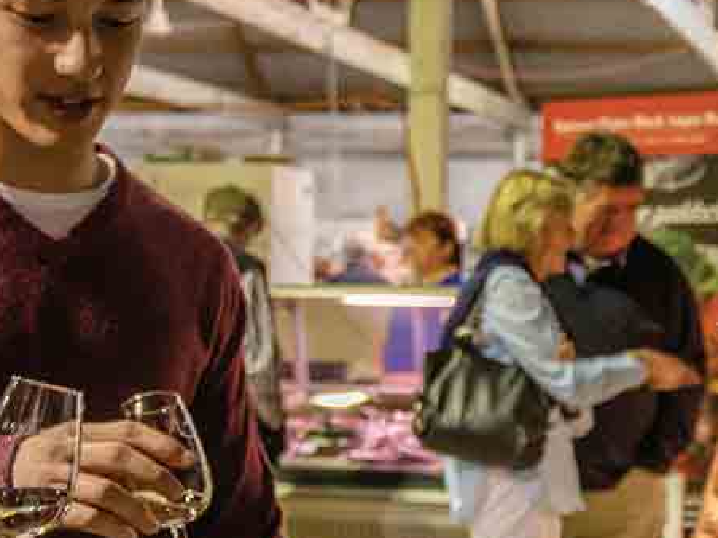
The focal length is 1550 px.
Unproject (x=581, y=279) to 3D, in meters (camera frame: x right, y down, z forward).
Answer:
(0.69, 0.03, 4.67)

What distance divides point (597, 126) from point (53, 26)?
7.18 m

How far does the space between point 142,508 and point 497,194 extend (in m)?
3.41

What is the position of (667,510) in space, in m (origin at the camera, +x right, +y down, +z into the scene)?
(1.16, 0.90, 5.67)

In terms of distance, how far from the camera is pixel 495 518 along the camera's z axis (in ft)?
15.2

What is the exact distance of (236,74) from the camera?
2096 cm

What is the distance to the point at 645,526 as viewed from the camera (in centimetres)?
499

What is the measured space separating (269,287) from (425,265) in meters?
0.95

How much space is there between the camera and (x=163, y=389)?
1.83 metres

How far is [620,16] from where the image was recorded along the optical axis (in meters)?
18.2

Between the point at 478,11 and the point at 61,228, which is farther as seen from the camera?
the point at 478,11

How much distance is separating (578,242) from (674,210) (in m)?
3.72

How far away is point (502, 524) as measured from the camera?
183 inches

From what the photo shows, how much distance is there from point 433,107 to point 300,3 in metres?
8.84

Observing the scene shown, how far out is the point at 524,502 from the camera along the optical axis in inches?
182

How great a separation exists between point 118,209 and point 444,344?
2.90 meters

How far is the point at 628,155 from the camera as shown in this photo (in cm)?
460

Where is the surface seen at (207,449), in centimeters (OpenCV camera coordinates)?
(-18, 22, 196)

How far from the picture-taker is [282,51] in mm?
20427
